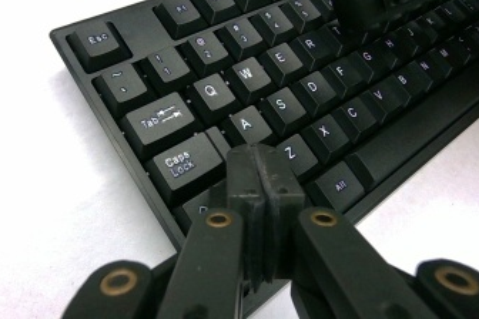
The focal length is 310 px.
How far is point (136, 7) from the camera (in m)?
0.132
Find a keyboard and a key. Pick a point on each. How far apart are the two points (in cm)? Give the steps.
Keyboard: at (223, 66), depth ≈ 13.0 cm
Key: at (156, 126), depth ≈ 11.1 cm
Gap in the image plane ≈ 3.6 cm
Depth gap = 13.0 − 11.1 = 1.9 cm
Straight-line distance = √(gap in the image plane² + depth gap²) = √(3.6² + 1.9²) = 4.1 cm
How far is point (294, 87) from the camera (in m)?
0.134
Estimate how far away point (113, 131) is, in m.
0.111
